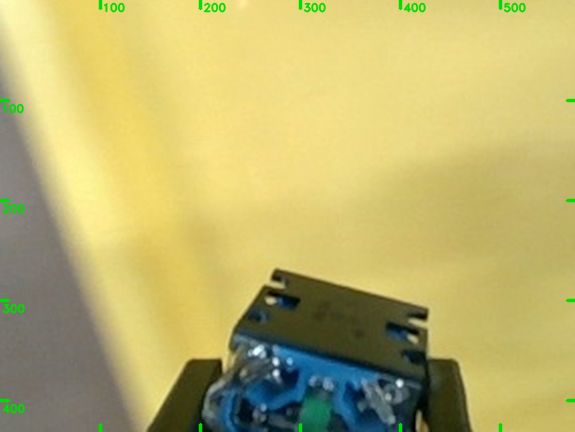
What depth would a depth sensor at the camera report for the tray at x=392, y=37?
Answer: 0.232 m
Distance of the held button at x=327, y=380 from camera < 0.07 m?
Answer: no
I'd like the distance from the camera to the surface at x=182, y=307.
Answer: 0.249 m
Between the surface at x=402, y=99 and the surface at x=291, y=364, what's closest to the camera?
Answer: the surface at x=291, y=364
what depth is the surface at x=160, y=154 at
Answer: 0.241 m
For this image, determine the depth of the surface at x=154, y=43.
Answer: 0.233 m
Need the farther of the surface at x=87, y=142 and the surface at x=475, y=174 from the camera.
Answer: the surface at x=475, y=174
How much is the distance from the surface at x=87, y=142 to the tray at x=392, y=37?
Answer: 0.093 m
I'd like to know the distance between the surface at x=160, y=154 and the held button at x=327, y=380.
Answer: 0.125 m
